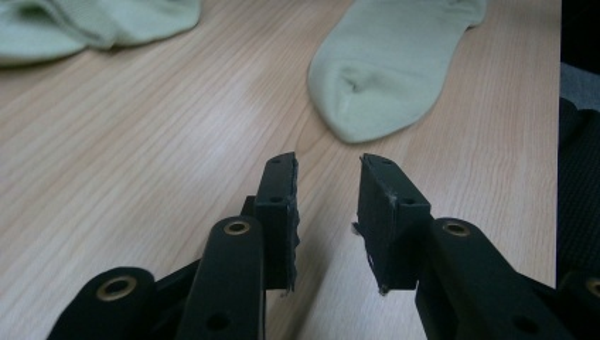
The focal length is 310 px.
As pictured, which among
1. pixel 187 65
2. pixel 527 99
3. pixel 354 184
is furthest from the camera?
pixel 527 99

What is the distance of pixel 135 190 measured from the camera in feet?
0.41

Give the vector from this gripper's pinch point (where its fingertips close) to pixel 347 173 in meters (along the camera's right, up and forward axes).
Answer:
(0.013, 0.006, 0.032)

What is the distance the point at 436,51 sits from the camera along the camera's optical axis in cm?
20.2

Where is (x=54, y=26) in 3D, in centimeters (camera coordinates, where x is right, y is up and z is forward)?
(-13.2, 7.7, 16.4)

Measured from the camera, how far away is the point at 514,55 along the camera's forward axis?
0.716ft

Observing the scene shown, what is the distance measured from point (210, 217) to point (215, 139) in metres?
0.04

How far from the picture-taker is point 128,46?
6.68 inches

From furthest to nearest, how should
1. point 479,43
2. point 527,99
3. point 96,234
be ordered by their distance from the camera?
1. point 479,43
2. point 527,99
3. point 96,234

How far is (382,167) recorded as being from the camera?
0.301 feet

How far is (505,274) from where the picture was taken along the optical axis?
2.25 inches

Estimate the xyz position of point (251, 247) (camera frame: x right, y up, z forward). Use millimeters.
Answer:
(-10, -16, 64)

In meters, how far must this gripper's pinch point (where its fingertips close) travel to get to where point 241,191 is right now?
0.04

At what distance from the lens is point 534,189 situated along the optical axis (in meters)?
0.16

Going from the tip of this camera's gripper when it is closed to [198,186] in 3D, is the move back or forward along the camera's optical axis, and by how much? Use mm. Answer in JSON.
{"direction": "forward", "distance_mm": 18}

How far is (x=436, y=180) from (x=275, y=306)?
0.316ft

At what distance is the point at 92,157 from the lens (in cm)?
13.1

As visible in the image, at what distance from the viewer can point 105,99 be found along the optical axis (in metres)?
0.15

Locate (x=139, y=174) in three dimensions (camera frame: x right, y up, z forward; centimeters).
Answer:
(-6.8, -0.2, 13.0)

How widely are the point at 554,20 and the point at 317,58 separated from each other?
0.22 meters

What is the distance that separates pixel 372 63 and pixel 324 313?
13.8cm

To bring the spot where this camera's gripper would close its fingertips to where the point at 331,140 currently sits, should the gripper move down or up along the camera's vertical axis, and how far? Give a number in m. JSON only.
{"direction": "up", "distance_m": 0.022}

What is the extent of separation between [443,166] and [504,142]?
0.05m

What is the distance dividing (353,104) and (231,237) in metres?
0.12

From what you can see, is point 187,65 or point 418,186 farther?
point 187,65

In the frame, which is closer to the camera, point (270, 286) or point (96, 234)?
point (270, 286)
